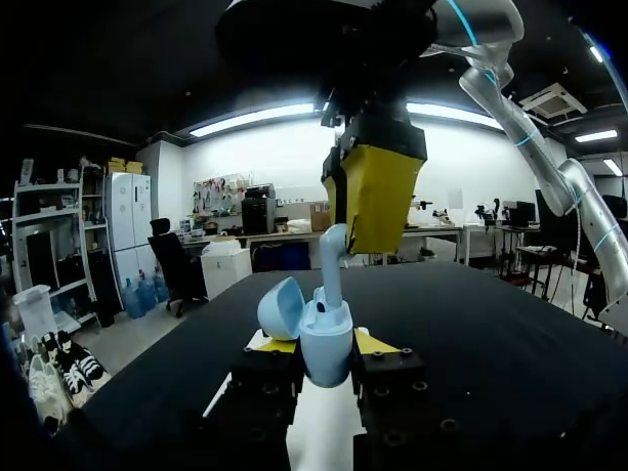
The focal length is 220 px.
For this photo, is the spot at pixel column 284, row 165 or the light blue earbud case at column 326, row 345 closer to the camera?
The light blue earbud case at column 326, row 345 is in front.
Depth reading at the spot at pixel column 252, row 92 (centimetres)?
262 centimeters or so.
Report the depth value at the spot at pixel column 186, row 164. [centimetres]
334 centimeters.
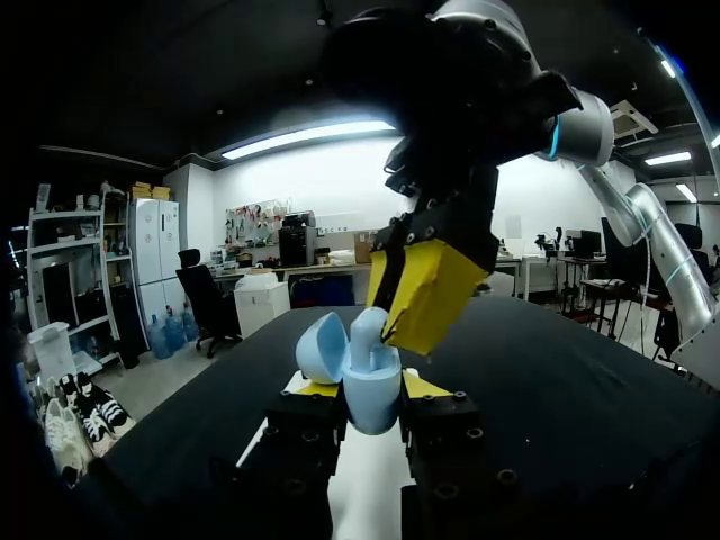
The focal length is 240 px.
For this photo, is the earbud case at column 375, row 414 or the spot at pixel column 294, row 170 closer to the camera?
The earbud case at column 375, row 414 is in front.
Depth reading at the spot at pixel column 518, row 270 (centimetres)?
223 centimeters or so.
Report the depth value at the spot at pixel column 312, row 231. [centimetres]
266 centimeters.
